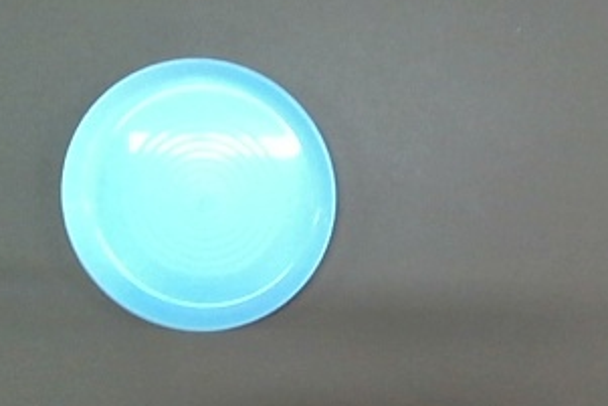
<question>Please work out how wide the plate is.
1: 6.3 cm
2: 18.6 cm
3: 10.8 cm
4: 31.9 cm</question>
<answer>2</answer>
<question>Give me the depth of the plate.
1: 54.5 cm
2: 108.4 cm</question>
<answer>1</answer>
